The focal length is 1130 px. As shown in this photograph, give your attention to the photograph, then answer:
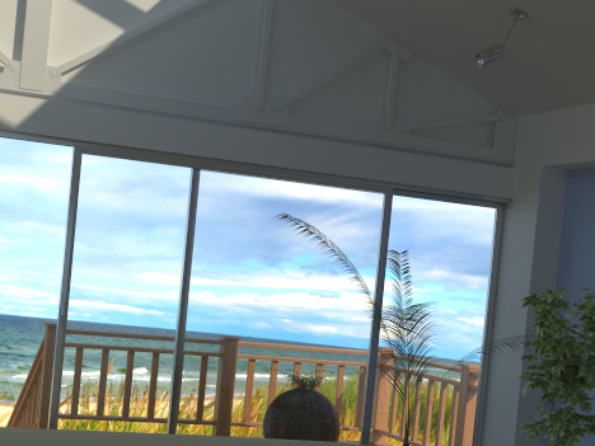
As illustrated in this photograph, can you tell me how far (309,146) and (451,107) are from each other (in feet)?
3.62

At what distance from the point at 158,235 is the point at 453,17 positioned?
7.06 ft

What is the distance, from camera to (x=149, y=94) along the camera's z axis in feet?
22.3

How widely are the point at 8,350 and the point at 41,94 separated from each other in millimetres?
6942

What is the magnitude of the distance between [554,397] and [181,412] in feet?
8.20

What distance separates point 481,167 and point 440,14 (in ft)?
4.03

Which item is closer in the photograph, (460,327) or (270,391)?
(270,391)

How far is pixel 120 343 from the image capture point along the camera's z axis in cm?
666

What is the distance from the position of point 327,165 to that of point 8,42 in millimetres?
2032

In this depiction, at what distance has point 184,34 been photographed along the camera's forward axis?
687cm

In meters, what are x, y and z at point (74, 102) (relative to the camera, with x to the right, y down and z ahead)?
(-1.29, -0.70, 6.62)

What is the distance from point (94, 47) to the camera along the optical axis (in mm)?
6675

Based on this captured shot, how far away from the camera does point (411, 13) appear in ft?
22.5

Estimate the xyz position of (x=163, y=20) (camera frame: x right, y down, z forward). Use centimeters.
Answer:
(-79, -119, 677)

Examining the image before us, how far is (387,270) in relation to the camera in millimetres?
7368

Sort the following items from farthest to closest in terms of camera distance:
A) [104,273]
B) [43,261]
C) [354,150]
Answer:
1. [43,261]
2. [354,150]
3. [104,273]

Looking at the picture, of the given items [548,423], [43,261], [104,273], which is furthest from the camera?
[43,261]

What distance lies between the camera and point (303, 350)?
7091 mm

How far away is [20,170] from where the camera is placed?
12922 millimetres

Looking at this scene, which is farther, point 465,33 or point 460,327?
point 460,327

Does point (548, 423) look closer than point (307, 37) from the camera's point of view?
Yes

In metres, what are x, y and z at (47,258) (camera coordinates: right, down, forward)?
(-2.87, 0.41, 12.97)

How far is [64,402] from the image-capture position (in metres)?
6.54
